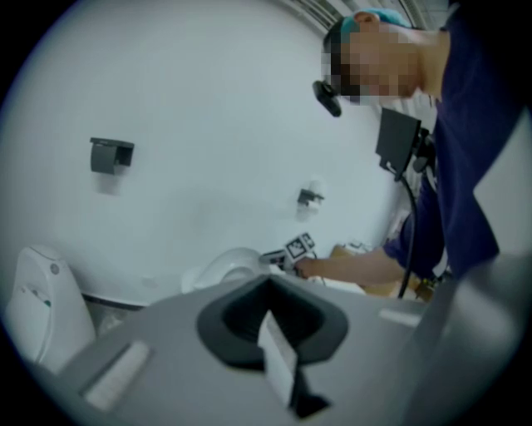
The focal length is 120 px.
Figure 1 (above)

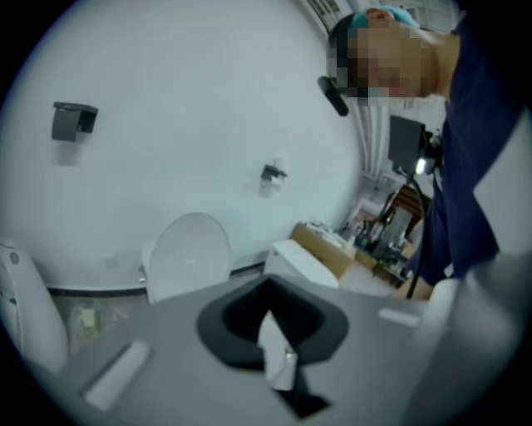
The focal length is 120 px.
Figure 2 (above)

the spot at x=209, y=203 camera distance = 701 mm.
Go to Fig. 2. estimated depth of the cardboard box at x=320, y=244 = 1377 mm.
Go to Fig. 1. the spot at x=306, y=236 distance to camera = 382 mm.
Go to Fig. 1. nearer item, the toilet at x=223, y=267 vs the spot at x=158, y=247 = The toilet at x=223, y=267.
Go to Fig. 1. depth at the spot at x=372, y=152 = 1212 mm.
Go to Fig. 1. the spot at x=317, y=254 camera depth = 1239 mm.
